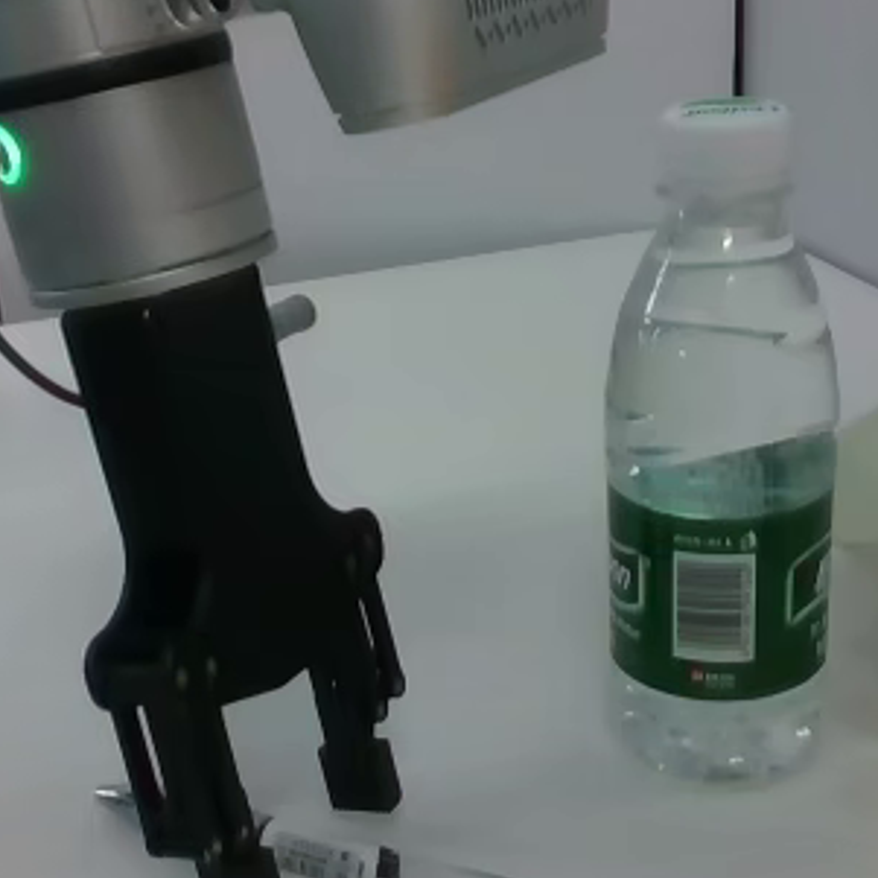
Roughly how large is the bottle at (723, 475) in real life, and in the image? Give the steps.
Physical size ~ 18.2 cm
Endpoints: (723, 100), (723, 780)
Size in the image = 780 - 100 = 680 px
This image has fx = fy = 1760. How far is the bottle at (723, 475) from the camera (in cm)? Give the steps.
Distance from the camera = focal length * physical size / size in the image = 1760 * 18.2 / 680 = 47.1 cm
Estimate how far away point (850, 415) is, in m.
0.73
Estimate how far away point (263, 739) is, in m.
0.52
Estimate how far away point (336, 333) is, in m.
0.85
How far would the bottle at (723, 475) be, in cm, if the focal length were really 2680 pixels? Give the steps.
Distance from the camera = focal length * physical size / size in the image = 2680 * 18.2 / 680 = 71.7 cm
